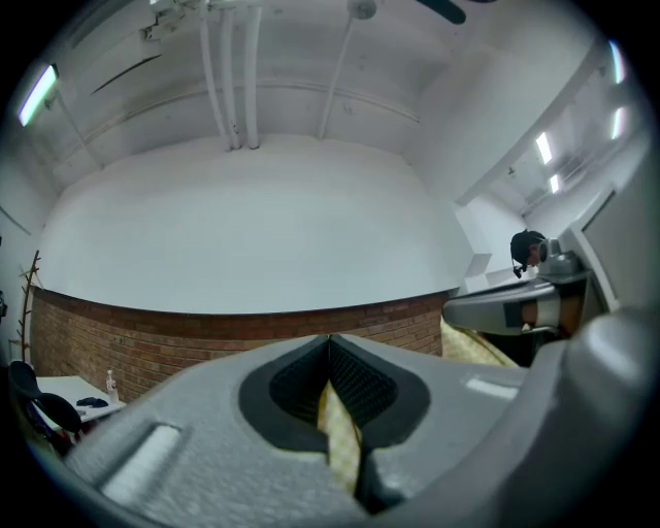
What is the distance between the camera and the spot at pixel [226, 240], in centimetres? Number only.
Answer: 78.8
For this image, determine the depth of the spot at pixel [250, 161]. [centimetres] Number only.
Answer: 105.2
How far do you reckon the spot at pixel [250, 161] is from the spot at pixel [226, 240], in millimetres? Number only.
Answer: 746
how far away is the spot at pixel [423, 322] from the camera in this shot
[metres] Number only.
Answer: 1.023
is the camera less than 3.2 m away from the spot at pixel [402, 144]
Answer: Yes
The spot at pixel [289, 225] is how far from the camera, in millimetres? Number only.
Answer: 916
